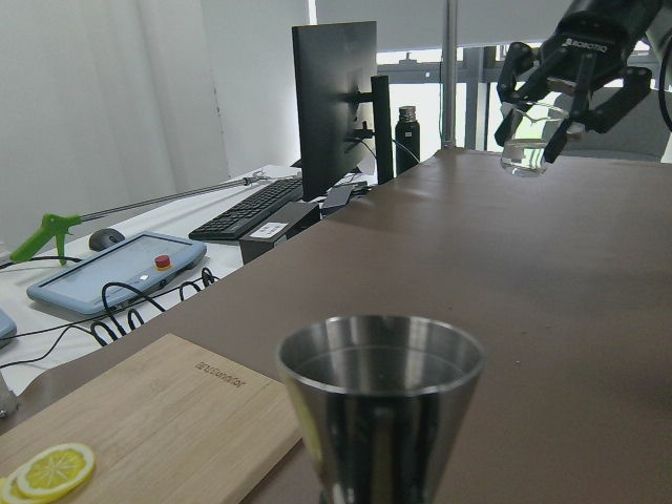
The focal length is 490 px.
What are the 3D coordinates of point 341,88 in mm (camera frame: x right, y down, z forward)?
(11, -355, 1043)

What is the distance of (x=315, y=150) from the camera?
94.7cm

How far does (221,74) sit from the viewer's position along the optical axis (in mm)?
2249

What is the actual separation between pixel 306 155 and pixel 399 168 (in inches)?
18.12

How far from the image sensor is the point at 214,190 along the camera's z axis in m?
1.47

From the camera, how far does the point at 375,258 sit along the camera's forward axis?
77.2 cm

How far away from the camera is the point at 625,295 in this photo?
2.019 ft

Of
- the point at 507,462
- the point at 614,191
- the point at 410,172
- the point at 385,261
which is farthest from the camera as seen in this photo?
the point at 410,172

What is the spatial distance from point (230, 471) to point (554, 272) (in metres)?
0.51

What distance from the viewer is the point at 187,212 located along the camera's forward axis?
1.36 m

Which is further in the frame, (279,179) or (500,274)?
(279,179)

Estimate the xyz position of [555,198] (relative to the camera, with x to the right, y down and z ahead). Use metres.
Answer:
(0.424, -0.108, 0.944)

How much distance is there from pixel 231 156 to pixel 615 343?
83.13 inches

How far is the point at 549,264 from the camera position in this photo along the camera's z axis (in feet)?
2.32

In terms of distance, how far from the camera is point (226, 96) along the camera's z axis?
2.30 m

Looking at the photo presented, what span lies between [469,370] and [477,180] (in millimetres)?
988

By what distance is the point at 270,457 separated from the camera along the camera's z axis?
413mm

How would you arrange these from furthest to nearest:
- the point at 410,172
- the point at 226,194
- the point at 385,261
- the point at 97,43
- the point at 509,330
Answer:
1. the point at 97,43
2. the point at 226,194
3. the point at 410,172
4. the point at 385,261
5. the point at 509,330

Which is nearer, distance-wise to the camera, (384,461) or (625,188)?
(384,461)

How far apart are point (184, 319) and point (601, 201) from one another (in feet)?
2.52

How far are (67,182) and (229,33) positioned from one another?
1.10 meters

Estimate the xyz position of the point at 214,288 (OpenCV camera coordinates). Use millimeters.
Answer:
(-182, 50, 729)

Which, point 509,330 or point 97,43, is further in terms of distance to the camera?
point 97,43
